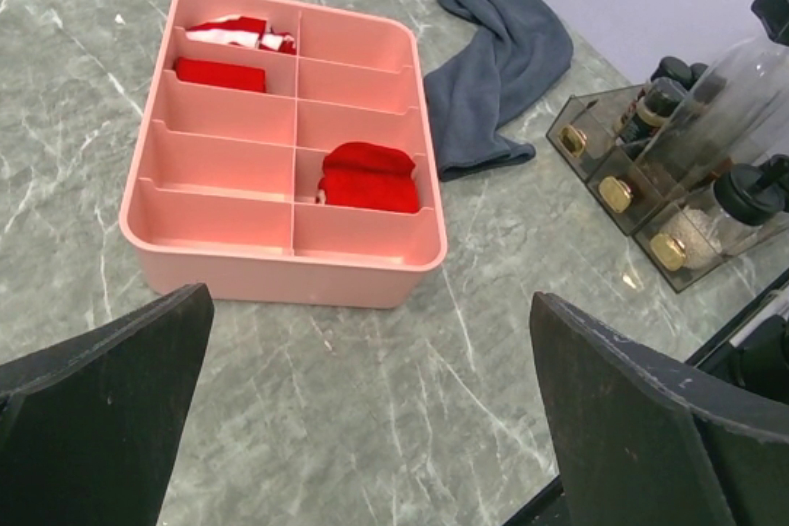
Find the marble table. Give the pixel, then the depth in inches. (44,101), 20.6 in
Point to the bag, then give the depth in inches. not in this picture
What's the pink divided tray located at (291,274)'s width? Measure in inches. 9.3 in
